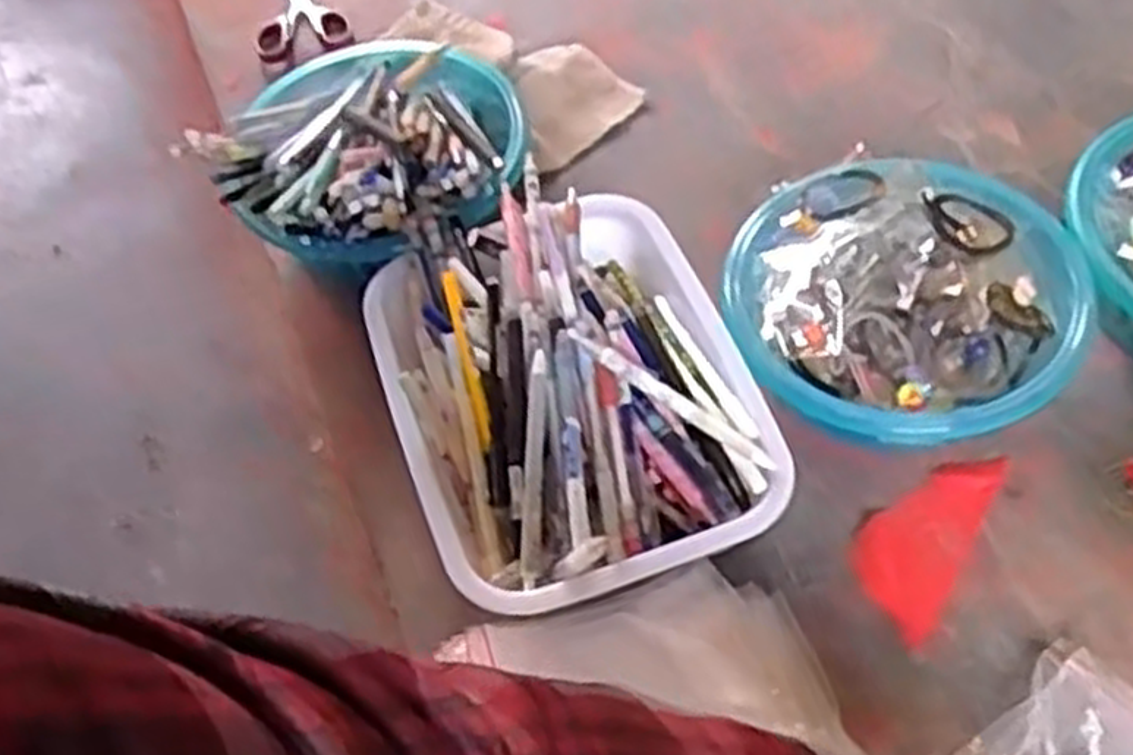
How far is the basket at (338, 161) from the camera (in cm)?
84.3
